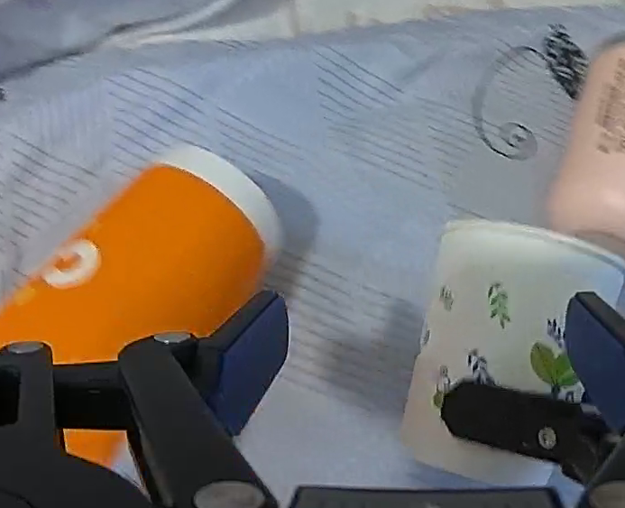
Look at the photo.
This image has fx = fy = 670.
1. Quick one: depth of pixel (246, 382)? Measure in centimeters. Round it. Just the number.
12
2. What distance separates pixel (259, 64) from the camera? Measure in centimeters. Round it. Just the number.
32
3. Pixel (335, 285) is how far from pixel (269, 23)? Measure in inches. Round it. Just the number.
6
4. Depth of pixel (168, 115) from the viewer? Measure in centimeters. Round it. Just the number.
30
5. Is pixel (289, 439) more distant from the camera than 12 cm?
Yep.
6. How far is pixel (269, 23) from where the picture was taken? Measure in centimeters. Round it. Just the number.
35
